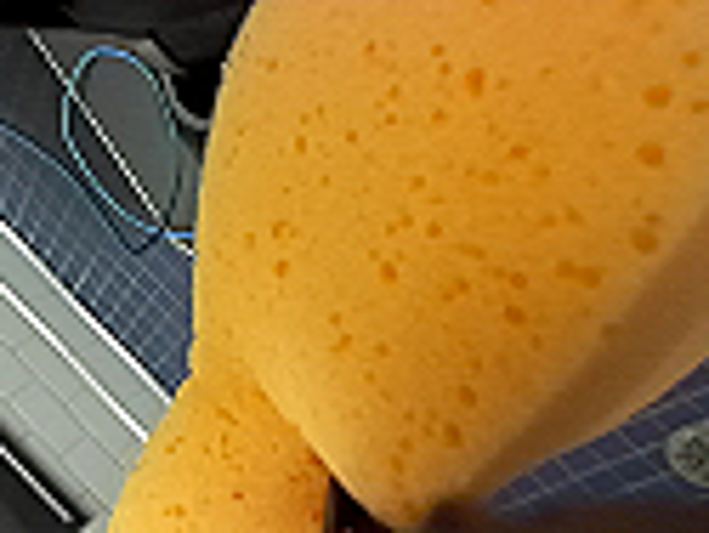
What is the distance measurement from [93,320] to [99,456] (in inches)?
11.10

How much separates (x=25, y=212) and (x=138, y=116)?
65.0 cm

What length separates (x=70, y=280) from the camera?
38.35 inches

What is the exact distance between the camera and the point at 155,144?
468 mm

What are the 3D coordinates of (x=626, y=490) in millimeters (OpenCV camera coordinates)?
(392, 326, 768)

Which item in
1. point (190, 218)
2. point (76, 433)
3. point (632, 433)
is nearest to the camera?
point (190, 218)

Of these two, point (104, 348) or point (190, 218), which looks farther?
point (104, 348)

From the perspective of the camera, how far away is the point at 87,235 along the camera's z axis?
2.938ft

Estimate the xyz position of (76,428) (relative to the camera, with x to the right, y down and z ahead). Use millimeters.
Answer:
(-544, 318, 907)

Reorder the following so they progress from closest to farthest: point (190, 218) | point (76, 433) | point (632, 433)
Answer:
point (190, 218), point (632, 433), point (76, 433)

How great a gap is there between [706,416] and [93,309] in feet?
3.421

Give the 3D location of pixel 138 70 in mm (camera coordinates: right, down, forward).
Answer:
(-203, -185, 447)

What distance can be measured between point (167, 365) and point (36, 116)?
53.6 cm

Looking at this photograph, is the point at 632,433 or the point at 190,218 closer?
the point at 190,218

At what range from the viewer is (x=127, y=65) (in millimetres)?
450

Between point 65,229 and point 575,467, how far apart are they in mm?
969

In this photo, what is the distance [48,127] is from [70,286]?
339 mm

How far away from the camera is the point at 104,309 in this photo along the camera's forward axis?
0.975m

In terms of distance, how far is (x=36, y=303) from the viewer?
0.945 meters

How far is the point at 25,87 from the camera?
31.92 inches

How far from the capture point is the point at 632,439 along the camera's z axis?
0.715m

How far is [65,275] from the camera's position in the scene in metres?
0.973
